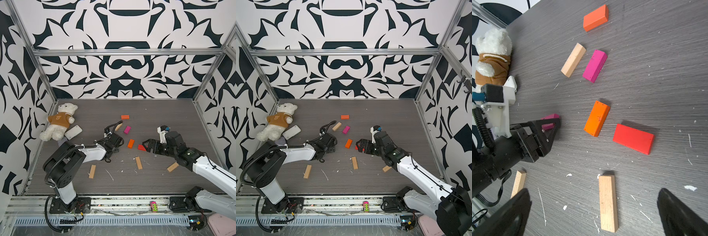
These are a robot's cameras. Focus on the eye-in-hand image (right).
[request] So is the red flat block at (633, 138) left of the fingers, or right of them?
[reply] right
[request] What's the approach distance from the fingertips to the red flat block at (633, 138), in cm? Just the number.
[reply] 11.0
